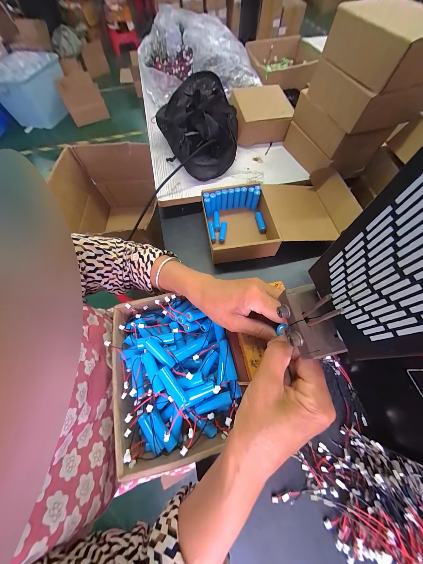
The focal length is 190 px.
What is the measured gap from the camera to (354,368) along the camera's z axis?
11.79 inches

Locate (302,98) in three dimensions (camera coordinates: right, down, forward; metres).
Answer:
(0.213, -0.433, 0.440)

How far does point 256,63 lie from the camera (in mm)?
621

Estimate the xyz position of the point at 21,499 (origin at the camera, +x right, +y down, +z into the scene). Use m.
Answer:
(-0.156, 0.178, 0.154)

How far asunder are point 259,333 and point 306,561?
0.272 meters

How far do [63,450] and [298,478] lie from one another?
0.925ft

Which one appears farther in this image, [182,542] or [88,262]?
[88,262]

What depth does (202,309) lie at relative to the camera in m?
0.229

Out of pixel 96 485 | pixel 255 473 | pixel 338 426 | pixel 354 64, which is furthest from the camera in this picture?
pixel 354 64

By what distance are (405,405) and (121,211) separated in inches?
37.78

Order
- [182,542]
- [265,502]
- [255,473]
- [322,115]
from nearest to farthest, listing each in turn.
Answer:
[255,473] → [182,542] → [265,502] → [322,115]

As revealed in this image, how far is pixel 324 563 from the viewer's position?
0.215 metres

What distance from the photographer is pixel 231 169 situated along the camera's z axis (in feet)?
1.518

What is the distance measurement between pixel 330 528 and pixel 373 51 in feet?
2.688

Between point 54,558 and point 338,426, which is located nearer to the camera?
point 54,558

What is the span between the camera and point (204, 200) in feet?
1.332

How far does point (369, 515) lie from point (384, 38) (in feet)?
2.630

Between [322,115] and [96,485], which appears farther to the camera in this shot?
[322,115]

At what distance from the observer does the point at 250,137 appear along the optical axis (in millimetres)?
511

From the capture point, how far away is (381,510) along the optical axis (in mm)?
224

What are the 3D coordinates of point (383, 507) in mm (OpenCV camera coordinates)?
(207, 272, 225)

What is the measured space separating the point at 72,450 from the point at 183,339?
161 millimetres

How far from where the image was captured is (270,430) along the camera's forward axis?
0.448 feet
